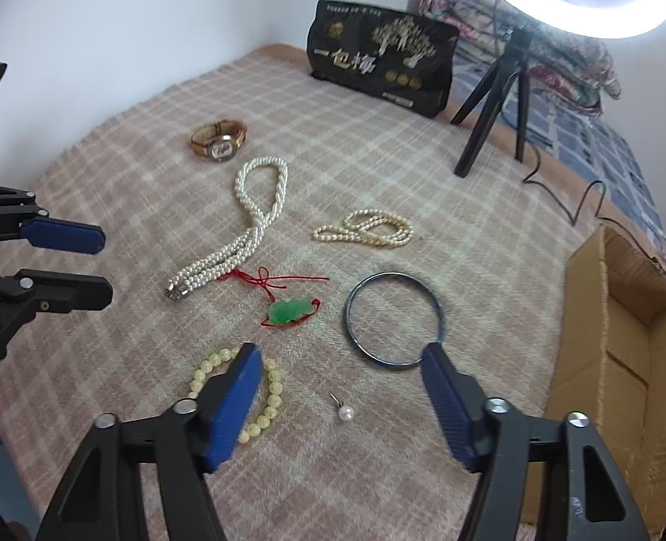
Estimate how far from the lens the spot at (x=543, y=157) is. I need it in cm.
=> 36.0 cm
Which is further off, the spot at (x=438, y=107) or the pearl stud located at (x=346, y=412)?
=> the spot at (x=438, y=107)
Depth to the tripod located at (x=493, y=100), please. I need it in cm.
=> 25.6 cm
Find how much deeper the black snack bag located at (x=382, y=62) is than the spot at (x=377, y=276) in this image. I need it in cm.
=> 13.9 cm
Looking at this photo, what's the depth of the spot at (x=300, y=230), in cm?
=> 23.6 cm
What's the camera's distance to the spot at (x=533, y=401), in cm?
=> 16.2 cm
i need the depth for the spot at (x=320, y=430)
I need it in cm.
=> 15.3 cm
